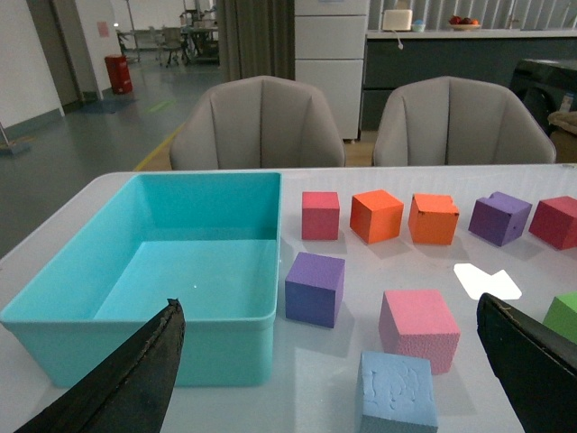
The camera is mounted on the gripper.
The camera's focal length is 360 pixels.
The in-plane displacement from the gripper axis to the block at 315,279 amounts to 2.3 centimeters right and 18.8 centimeters down.
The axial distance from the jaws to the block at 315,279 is 24.1 centimeters.
